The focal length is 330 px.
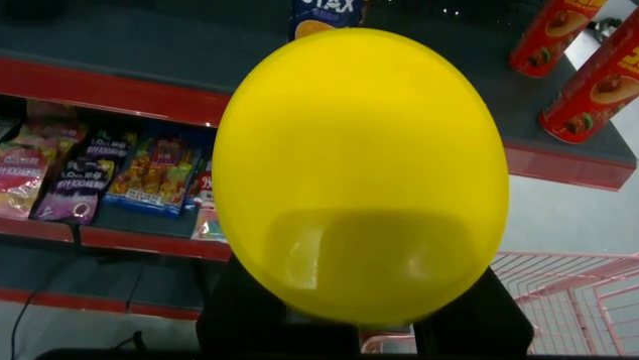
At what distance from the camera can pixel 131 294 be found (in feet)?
3.279

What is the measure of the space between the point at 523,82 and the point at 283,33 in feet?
1.231

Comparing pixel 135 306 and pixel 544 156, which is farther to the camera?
pixel 135 306

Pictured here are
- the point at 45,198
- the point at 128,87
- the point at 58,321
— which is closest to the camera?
the point at 128,87

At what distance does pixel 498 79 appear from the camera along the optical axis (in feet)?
1.647

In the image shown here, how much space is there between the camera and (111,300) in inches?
38.91

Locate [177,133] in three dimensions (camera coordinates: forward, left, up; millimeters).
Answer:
(805, 347, 114)

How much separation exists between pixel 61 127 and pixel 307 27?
0.765 meters

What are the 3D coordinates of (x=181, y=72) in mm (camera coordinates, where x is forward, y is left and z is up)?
(380, 159, 125)

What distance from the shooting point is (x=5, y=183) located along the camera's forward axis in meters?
0.680

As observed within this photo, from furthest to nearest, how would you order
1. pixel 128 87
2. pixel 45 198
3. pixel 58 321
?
pixel 58 321 → pixel 45 198 → pixel 128 87

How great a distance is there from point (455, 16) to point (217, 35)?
41.4 centimetres

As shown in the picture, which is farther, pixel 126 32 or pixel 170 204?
pixel 170 204

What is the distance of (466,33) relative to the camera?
0.568 meters

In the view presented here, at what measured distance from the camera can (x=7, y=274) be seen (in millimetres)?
988

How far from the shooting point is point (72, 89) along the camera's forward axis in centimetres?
36.0

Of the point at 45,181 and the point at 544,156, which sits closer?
the point at 544,156

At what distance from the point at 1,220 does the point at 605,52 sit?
103.2 centimetres

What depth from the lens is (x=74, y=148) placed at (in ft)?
2.478

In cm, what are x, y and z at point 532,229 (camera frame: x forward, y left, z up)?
(149.1, -97.1, -22.5)

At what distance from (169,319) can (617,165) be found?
1134 millimetres

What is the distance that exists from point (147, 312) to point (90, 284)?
0.196 meters

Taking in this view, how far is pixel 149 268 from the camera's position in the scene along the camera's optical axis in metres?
1.039
